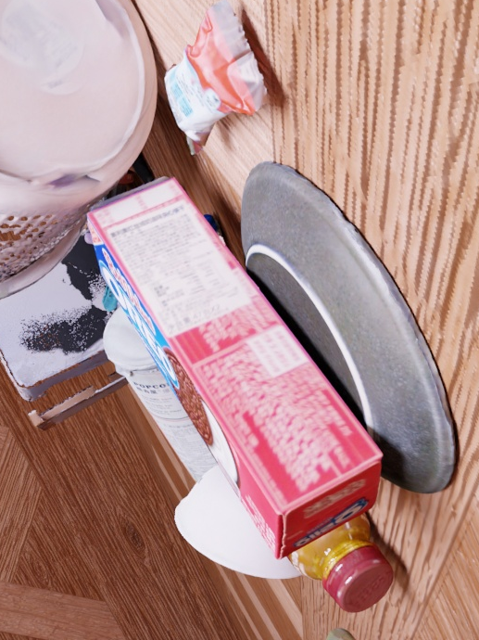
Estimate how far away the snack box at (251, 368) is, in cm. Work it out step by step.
Edges: (136, 187), (338, 525)
True size: about 19.9 cm
Size in pixels = sqrt((338 - 136)^2 + (525 - 187)^2) = 394 px
Focal length: about 850 px
Depth = focal length * true size / size in pixels = 850 * 19.9 / 394 = 42.9 cm
